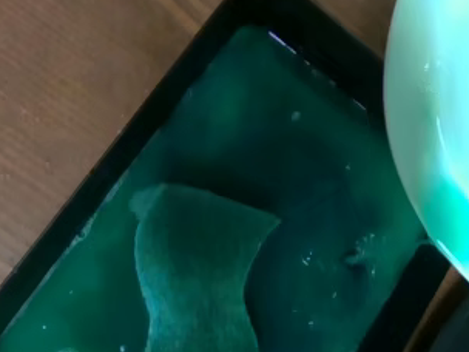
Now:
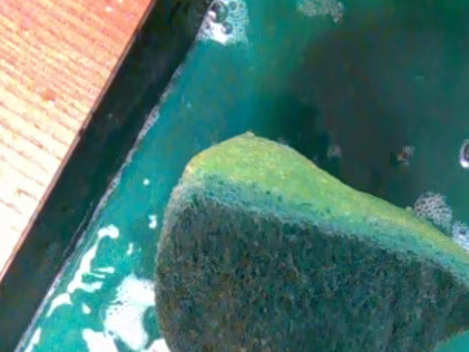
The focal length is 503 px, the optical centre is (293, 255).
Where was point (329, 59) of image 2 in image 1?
[232, 147]
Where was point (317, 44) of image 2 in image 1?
[225, 138]
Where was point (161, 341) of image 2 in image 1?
hidden
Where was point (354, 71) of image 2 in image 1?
[247, 155]
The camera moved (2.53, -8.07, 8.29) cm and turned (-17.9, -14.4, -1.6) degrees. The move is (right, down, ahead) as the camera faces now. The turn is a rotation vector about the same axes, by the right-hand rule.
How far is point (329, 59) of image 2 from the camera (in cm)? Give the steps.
In image 1: (232, 147)
Lens distortion: small
With the camera's turn undone = (232, 147) rotated by (17.9, 14.4, 1.6) degrees = (366, -37)
Shift in y = -37 − 59 = -96 px
Pixels from centre = -37 − 255 = -292 px
Depth = (focal length × move down − pixels from centre × move ahead) / shift = (503 × (-8.07) − (-292) × 8.29) / (-96) = (-4059.21 − (-2420.68)) / (-96) = -1638.53 / (-96) = 17.1 cm
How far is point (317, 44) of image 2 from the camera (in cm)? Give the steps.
In image 1: (225, 138)
Lens distortion: small
With the camera's turn undone = (225, 138) rotated by (17.9, 14.4, 1.6) degrees = (359, -48)
Shift in y = -48 − 44 = -92 px
Pixels from centre = -48 − 255 = -303 px
Depth = (focal length × move down − pixels from centre × move ahead) / shift = (503 × (-8.07) − (-303) × 8.29) / (-92) = (-4059.21 − (-2511.87)) / (-92) = -1547.34 / (-92) = 16.8 cm
